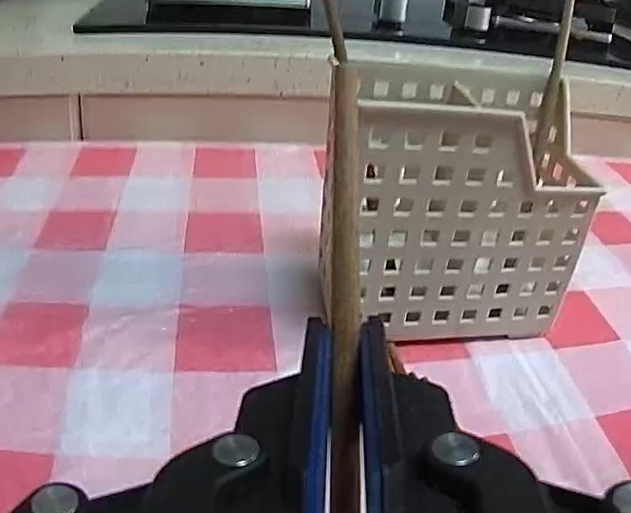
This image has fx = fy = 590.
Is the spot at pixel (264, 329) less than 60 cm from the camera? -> yes
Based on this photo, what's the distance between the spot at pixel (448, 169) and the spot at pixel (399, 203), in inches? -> 1.2 in
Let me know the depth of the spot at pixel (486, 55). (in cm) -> 58.2 cm
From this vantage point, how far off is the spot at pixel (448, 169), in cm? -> 27.3 cm
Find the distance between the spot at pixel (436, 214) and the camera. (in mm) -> 286 mm
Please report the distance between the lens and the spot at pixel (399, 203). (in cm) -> 28.4 cm
